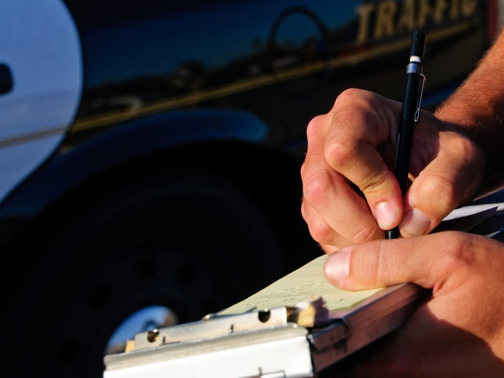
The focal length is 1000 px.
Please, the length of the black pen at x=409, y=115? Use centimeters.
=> Probably 13.1 cm.
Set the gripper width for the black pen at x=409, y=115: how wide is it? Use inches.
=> It measures about 0.4 in.
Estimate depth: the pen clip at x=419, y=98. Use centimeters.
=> Close to 64.0 cm.
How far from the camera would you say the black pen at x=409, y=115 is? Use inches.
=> About 24.8 in.
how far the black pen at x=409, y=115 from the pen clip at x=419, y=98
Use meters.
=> approx 0.017 m
